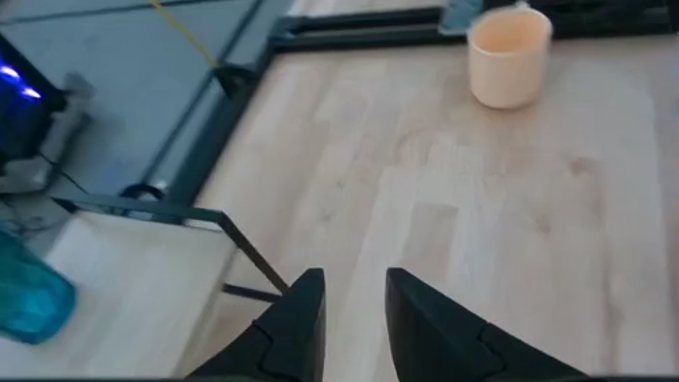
### Which has more distance from the camera: the spot at pixel 172,300 or the spot at pixel 96,149?
Options: the spot at pixel 96,149 | the spot at pixel 172,300
the spot at pixel 96,149

### Which has more distance from the camera: the spot at pixel 559,96 or the spot at pixel 382,359?
Options: the spot at pixel 382,359 | the spot at pixel 559,96
the spot at pixel 559,96

### Which has more distance from the camera: the spot at pixel 563,359 or the spot at pixel 8,224?
Options: the spot at pixel 563,359 | the spot at pixel 8,224
the spot at pixel 8,224

### Say how far the spot at pixel 8,224 is from the spot at pixel 270,222.
Options: 8544 millimetres | 1086 millimetres | 4296 millimetres | 2160 millimetres
2160 millimetres

